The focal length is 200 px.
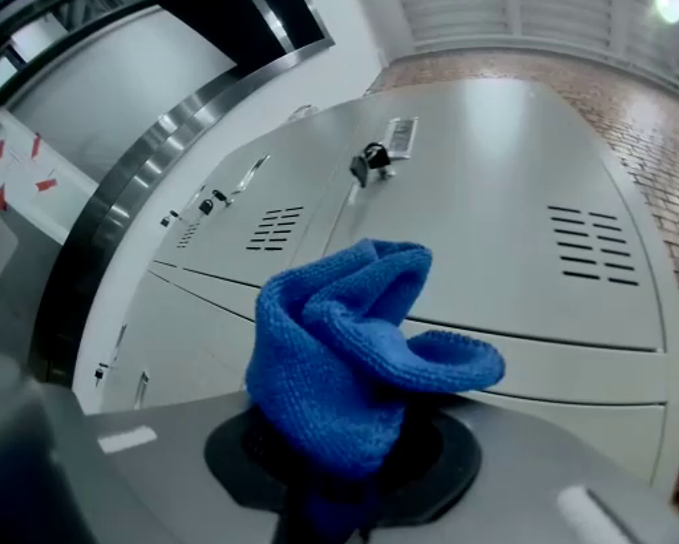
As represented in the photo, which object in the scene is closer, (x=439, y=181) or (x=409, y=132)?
(x=439, y=181)

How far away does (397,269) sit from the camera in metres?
0.079

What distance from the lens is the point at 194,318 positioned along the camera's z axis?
0.215 meters

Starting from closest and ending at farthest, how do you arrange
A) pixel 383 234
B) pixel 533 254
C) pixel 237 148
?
pixel 533 254 < pixel 383 234 < pixel 237 148

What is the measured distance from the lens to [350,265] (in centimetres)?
7.9

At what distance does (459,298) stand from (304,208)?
181 millimetres

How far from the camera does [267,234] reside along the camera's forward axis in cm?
22.6

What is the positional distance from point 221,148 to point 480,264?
0.884 m

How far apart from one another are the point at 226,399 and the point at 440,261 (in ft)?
0.455

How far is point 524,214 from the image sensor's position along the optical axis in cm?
11.0

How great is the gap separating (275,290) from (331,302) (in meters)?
0.022

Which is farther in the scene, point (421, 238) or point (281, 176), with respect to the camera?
point (281, 176)

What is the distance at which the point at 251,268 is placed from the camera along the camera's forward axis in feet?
0.682

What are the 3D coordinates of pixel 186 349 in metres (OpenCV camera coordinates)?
(-0.179, 0.089, 0.196)

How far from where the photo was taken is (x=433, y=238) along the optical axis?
0.134 meters

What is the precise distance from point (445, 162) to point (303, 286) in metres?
0.184

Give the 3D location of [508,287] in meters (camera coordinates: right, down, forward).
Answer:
(0.099, 0.009, 0.096)

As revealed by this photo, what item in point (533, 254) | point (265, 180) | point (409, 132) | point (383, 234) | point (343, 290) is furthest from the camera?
point (265, 180)

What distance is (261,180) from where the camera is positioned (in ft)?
1.072

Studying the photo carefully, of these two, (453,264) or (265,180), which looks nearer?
(453,264)

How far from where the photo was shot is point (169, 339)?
0.224m

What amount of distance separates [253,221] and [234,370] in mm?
189

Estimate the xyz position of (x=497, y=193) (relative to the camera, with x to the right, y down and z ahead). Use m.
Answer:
(0.125, -0.063, 0.128)
